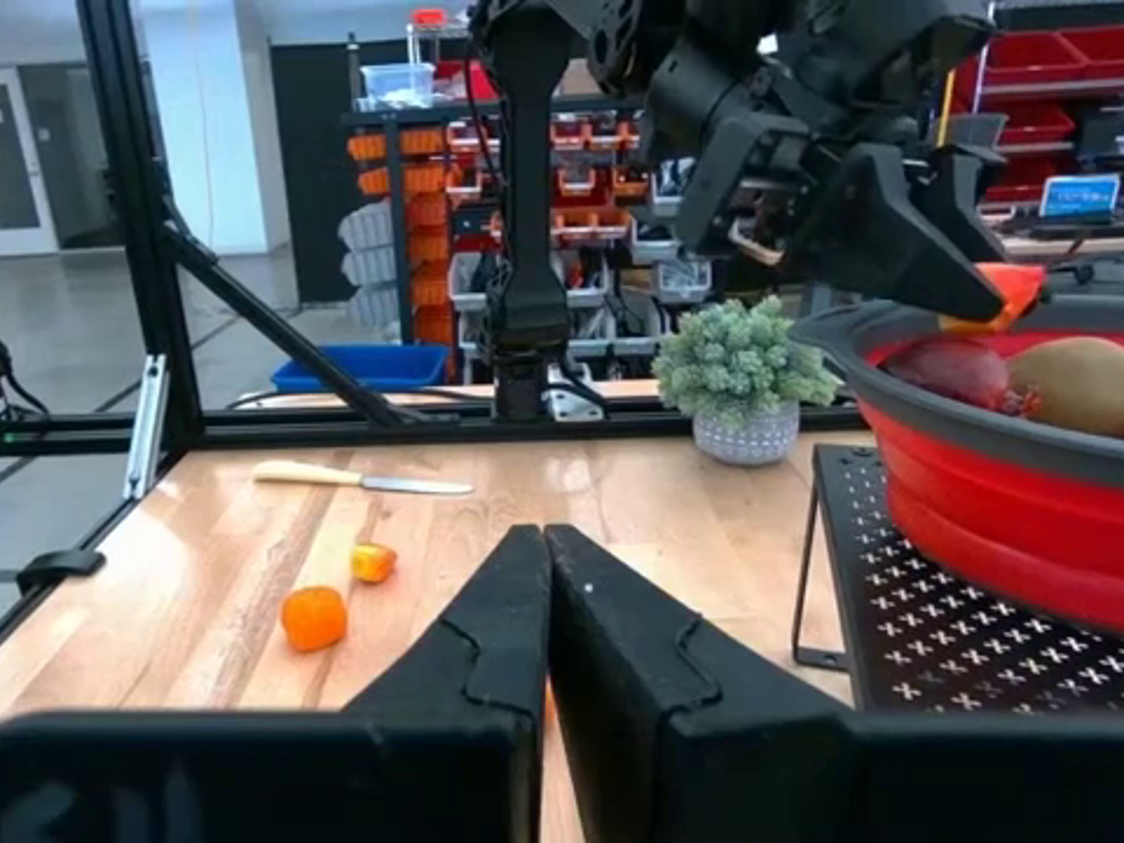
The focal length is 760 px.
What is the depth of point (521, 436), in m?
0.78
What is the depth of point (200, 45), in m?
4.79
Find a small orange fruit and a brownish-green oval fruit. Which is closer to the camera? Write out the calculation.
Small orange fruit: at (312, 612), depth ≈ 48.2 cm
Brownish-green oval fruit: at (1087, 378), depth ≈ 28.3 cm
Compare the depths: 28.3 < 48.2
Answer: brownish-green oval fruit
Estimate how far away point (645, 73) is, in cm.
41.3
